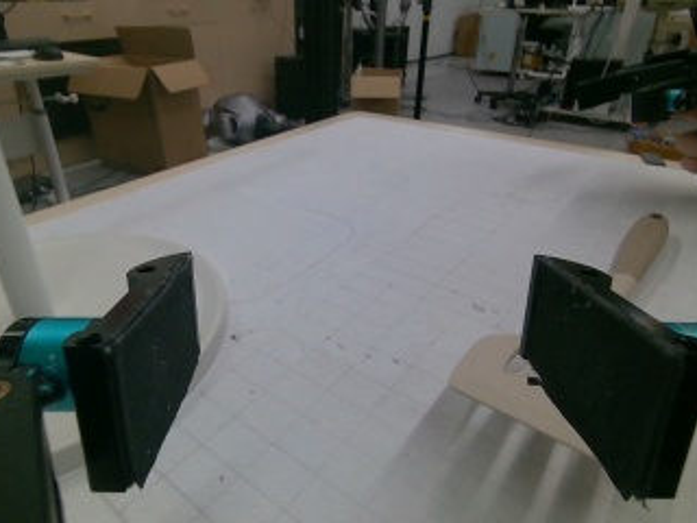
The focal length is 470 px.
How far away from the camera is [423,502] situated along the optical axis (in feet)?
0.59

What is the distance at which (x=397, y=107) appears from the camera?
2771mm

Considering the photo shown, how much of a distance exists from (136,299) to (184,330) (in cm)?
1.6

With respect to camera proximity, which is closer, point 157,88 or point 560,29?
point 157,88

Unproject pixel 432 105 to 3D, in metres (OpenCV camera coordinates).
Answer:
(0.627, -1.181, 3.634)

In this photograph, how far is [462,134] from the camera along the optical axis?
64.8 cm

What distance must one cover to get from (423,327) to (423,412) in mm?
63

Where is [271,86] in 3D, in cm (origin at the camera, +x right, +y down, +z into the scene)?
(-55.7, -125.5, 334.6)

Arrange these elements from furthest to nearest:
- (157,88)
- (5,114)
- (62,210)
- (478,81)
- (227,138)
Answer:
(478,81), (227,138), (157,88), (5,114), (62,210)

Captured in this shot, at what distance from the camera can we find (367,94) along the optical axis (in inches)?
106.73

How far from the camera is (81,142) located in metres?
2.36

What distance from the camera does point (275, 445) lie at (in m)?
0.20

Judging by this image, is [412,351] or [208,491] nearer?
[208,491]

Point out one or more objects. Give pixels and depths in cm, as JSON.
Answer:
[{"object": "spatula", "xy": [641, 247], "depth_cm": 33.8}]

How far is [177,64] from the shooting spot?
206.3 cm

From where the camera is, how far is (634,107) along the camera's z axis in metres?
0.37

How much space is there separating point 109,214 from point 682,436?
0.42 metres

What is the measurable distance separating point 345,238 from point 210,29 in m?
2.95
